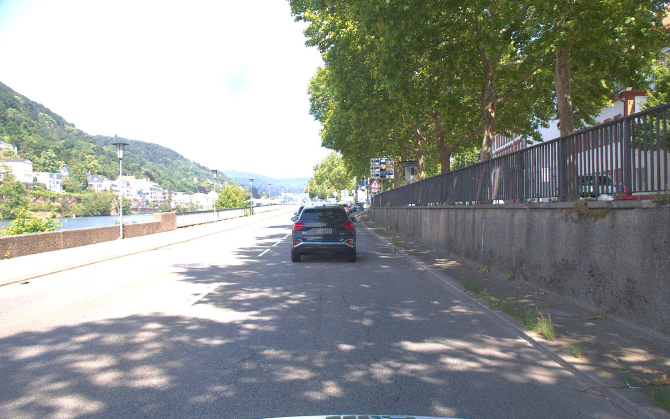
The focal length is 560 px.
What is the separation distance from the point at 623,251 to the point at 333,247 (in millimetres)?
8686

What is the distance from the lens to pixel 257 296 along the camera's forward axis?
9488mm

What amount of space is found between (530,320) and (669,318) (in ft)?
4.84

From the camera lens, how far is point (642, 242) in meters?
6.49

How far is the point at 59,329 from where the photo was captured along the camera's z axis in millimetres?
7228

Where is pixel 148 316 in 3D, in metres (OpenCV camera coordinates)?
(-2.64, 1.45, 7.76)

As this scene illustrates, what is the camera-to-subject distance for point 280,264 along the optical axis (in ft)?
47.9

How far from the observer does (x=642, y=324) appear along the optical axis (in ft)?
21.1

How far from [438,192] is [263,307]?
12.2 m

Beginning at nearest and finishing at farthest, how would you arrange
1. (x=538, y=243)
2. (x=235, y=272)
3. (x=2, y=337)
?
(x=2, y=337), (x=538, y=243), (x=235, y=272)

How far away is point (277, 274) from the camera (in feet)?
41.1

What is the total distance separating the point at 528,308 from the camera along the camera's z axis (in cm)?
801

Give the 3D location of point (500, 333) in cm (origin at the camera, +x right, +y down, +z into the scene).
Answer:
(195, 147, 686)

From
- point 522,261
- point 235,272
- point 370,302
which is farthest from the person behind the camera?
point 235,272

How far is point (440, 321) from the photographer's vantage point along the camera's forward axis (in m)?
7.61

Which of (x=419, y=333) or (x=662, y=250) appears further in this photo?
(x=419, y=333)

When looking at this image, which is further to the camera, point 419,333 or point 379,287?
point 379,287

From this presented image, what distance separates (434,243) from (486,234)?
21.3 ft

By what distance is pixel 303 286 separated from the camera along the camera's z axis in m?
10.7

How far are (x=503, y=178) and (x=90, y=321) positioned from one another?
8556mm

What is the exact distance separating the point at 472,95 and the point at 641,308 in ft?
73.5

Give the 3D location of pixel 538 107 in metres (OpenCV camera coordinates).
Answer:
(11.59, -5.49, 32.94)
